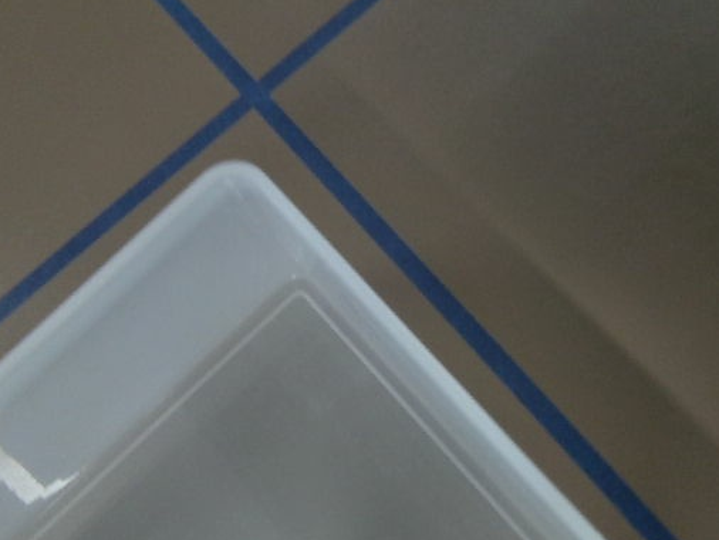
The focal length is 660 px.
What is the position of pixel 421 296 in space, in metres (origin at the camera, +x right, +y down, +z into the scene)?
(0.028, 0.012, 0.302)

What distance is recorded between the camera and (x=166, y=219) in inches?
8.47

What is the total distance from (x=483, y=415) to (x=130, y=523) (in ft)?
0.605

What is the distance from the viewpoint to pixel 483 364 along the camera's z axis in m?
0.290

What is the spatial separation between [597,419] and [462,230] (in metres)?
0.102

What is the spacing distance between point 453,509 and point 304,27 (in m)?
0.246

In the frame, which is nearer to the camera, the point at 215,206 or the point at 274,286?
the point at 215,206

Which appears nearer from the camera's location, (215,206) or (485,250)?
(215,206)

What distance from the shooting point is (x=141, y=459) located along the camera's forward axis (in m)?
0.297

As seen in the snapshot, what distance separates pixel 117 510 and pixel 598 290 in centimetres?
23.5

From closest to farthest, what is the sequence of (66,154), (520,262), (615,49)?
(520,262), (615,49), (66,154)

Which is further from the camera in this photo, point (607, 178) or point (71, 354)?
point (607, 178)

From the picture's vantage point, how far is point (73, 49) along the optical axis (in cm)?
36.0

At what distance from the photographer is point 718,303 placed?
0.932 ft

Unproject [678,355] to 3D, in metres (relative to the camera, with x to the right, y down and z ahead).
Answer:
(0.137, 0.037, 0.281)

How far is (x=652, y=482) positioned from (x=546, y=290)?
0.299ft

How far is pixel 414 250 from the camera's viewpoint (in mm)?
308

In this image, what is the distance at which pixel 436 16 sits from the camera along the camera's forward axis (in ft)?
1.106

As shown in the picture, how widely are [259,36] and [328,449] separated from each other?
0.695ft

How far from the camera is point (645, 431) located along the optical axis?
274mm

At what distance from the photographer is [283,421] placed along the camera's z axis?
29.4 cm

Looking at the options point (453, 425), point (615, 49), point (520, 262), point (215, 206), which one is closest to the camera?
point (215, 206)

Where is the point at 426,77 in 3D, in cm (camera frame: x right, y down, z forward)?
(3.3, -9.5, 32.9)
